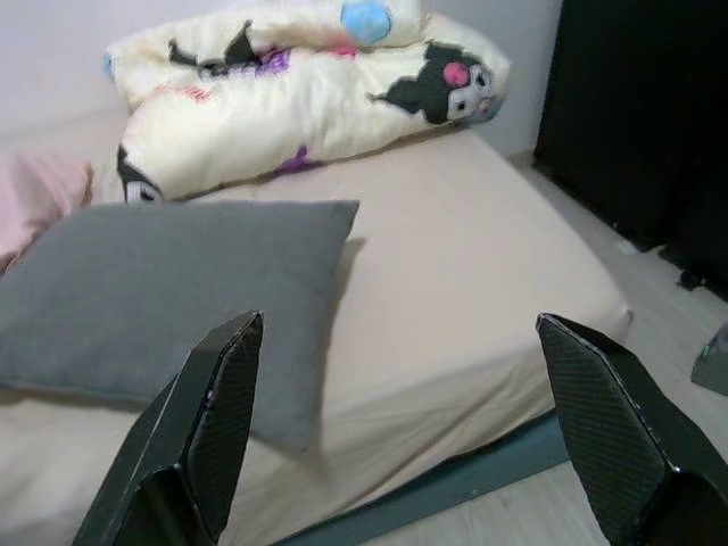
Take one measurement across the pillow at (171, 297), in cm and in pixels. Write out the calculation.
Physical size ≈ 35.2 cm
Opposite edges: (12, 267), (329, 327)
Apparent size = √((329 − 12)² + (327 − 267)²) = 323 px
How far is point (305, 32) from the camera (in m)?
0.823
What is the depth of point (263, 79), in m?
0.750
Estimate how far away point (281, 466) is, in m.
0.463
